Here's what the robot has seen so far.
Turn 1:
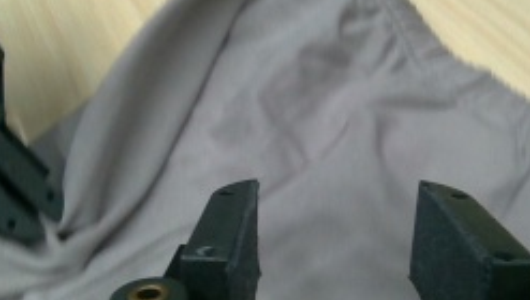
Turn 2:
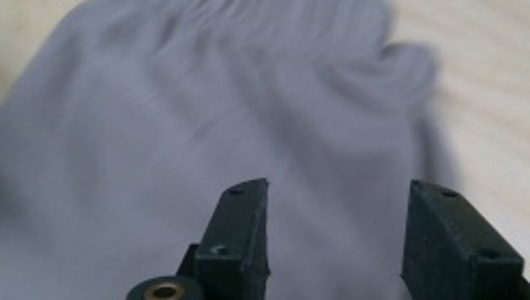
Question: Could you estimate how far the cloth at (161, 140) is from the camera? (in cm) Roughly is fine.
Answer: Approx. 19 cm.

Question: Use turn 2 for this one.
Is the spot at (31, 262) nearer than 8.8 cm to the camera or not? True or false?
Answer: False.

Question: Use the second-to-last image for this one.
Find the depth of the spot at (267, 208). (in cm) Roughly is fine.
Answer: Approx. 19 cm.

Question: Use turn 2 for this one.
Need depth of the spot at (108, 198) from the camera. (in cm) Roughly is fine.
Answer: Approx. 18 cm.

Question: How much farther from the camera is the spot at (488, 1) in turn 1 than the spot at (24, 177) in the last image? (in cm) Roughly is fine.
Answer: 8 cm.

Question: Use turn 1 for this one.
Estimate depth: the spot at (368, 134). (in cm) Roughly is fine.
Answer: Approx. 22 cm.

